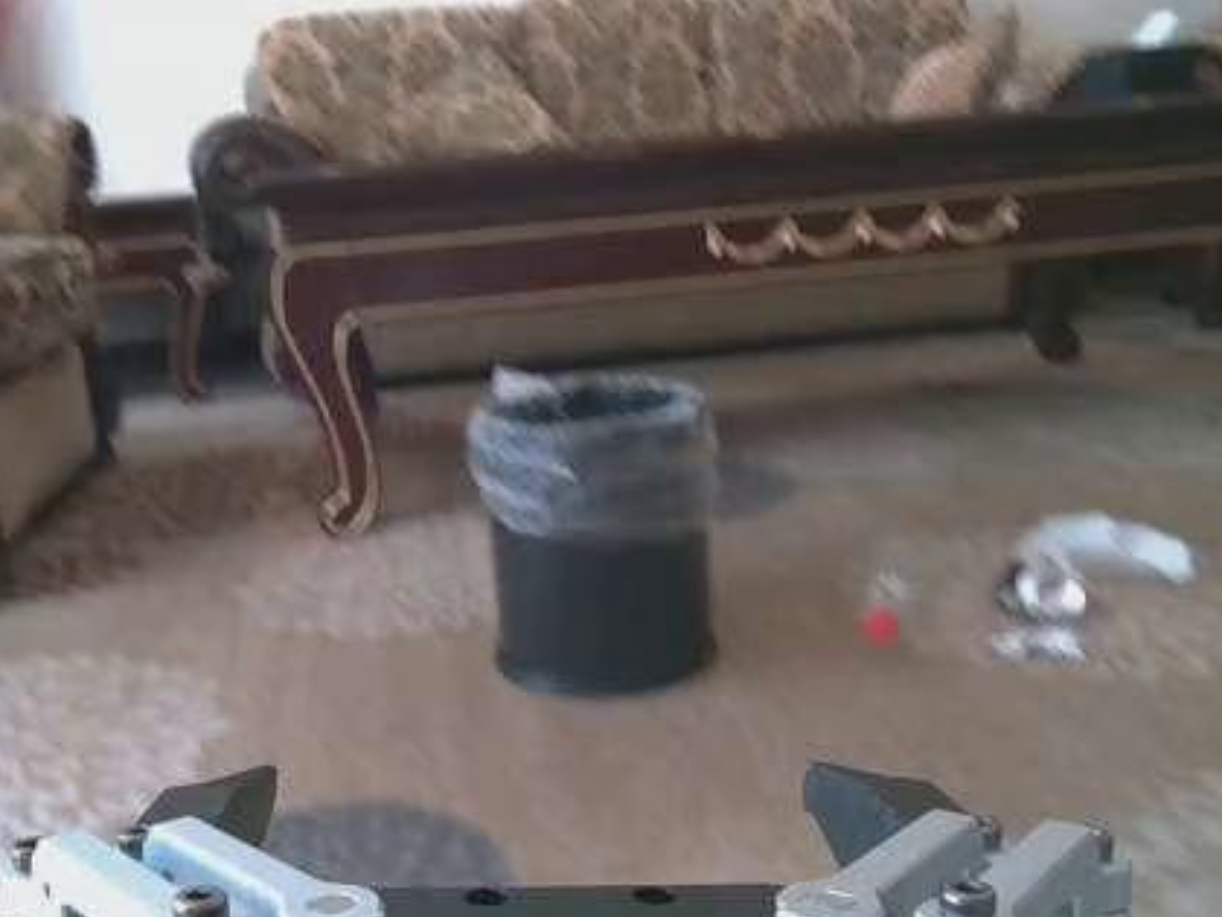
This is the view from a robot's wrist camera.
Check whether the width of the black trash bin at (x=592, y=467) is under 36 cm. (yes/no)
Yes.
